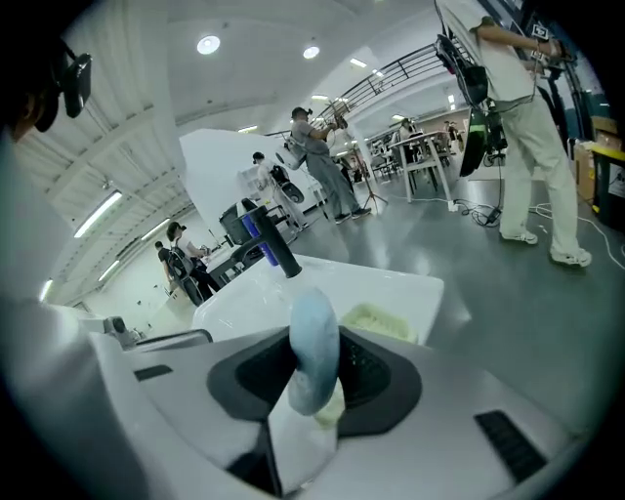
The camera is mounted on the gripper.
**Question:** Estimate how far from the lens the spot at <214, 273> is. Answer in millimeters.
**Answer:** 1180 millimeters

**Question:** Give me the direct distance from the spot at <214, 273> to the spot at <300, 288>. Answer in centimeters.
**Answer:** 123.3 centimeters

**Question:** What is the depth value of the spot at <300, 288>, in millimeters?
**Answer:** 323 millimeters

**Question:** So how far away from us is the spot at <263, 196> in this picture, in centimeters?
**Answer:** 352.9 centimeters

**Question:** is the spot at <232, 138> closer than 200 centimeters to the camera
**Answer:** no

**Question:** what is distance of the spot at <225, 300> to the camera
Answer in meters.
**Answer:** 0.454 meters

